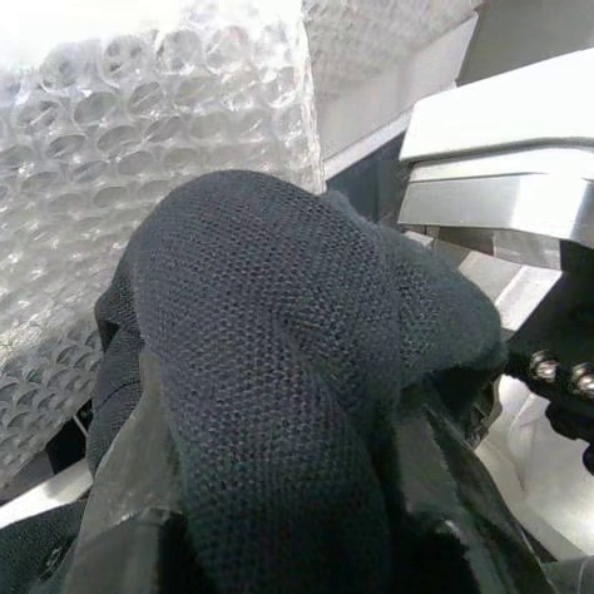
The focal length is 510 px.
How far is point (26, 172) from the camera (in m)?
0.097
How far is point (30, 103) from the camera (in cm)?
8.8
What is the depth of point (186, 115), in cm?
10.5
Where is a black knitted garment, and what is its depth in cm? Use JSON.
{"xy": [290, 313], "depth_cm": 5.9}
